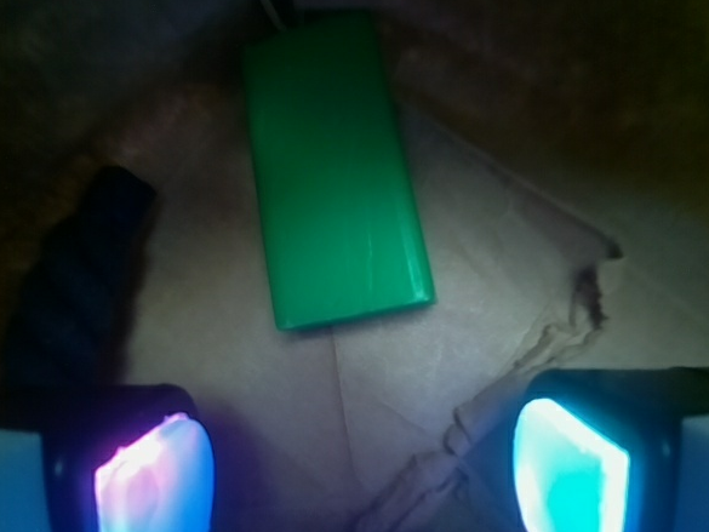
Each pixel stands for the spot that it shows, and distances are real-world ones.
**dist the spot at pixel (678, 316) to the spot at pixel (449, 327)?**
50 mm.

**Please report the distance between the lens and the spot at pixel (685, 62).**
69 mm.

**Compute the depth of the spot at pixel (367, 39) in camera coordinates.**
83 mm.

**Judge whether the spot at pixel (606, 21) lies more than 200 mm away from the camera. Answer yes or no.**
No.

**Give the depth of the spot at pixel (449, 327) relative to the camera.**
83 mm.

**What's the depth of the spot at pixel (610, 80) in this frame?**
80 mm.

**Estimate depth: the spot at pixel (678, 316).**
82 mm.

